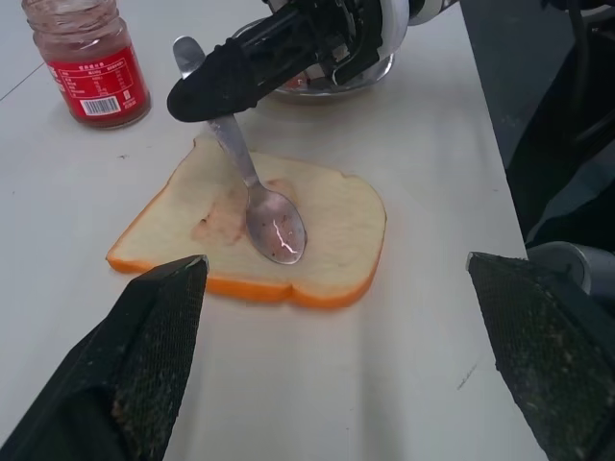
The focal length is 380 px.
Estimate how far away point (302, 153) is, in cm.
25.9
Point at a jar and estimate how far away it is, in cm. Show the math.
Position in the image: (82, 38)
Edge pixels: (50, 70), (131, 43)
Size in pixels = sqrt((131 - 50)^2 + (70 - 43)^2) = 85 px
Real size: about 5.3 cm
Depth = focal length * real size / size in pixels = 380 * 5.3 / 85 = 23.7 cm
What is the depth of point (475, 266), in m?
0.10
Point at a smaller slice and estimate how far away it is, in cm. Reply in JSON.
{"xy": [195, 216], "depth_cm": 21.4}
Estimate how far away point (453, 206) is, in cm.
23.4
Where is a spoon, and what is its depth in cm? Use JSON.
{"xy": [274, 225], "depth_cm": 20.6}
